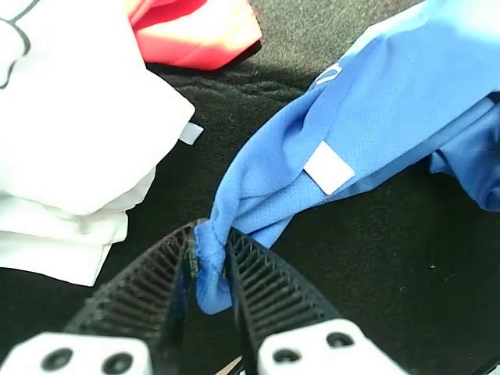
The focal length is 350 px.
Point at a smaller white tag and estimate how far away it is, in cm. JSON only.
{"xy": [190, 133], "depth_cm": 22.3}
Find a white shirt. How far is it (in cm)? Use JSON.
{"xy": [69, 117], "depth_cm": 16.6}
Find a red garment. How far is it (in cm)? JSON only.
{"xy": [199, 31], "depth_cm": 18.6}
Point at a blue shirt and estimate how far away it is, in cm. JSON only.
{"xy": [374, 109], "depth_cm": 13.9}
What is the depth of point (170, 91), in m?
0.188
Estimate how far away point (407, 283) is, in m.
0.273
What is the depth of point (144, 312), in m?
0.090
